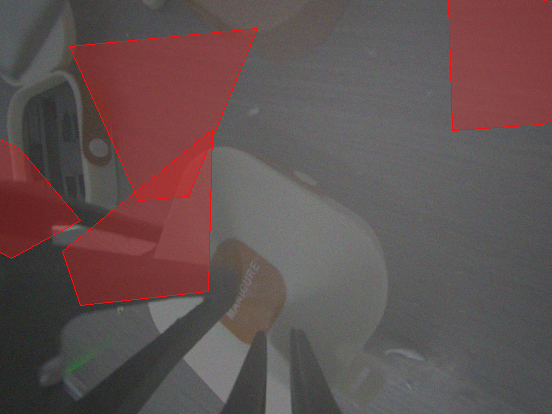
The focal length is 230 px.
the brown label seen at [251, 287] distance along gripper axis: 12 mm
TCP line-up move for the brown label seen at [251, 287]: Left by 16 mm, up by 15 mm
